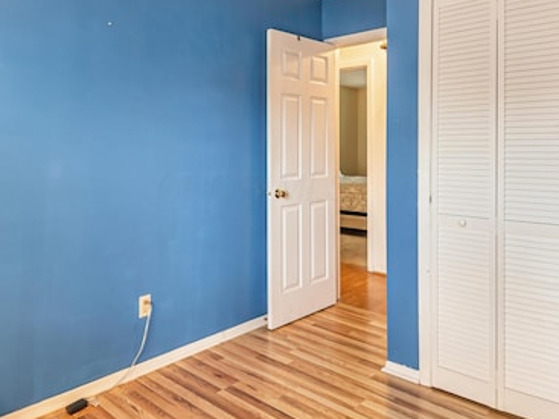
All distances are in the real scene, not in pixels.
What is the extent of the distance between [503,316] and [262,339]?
1.51 m

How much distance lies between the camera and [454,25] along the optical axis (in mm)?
2404

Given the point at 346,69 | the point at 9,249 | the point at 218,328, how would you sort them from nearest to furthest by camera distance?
1. the point at 9,249
2. the point at 218,328
3. the point at 346,69

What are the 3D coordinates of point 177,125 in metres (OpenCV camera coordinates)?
(-0.61, -0.50, 2.79)

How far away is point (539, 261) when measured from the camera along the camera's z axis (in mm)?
2250

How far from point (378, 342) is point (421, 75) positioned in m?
1.71

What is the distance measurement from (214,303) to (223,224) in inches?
20.3

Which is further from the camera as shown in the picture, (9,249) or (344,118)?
(344,118)

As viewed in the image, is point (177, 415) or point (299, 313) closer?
point (177, 415)

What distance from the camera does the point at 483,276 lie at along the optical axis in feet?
7.96

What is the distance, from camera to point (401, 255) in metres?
2.72

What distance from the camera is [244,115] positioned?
322 centimetres

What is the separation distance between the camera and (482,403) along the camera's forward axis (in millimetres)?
2464

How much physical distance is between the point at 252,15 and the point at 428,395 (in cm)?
255

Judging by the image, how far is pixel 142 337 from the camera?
2697mm

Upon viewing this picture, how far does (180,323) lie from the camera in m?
2.91

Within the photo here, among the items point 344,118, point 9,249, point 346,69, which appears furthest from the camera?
point 344,118

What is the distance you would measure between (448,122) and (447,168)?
233mm

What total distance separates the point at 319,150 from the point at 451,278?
151 cm

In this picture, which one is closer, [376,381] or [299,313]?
[376,381]

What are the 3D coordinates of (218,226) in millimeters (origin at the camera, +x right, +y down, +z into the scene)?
(-402, 106, 3100)

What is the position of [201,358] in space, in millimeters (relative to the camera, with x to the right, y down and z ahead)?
(-479, 906, 2932)

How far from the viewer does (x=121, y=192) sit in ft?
8.30
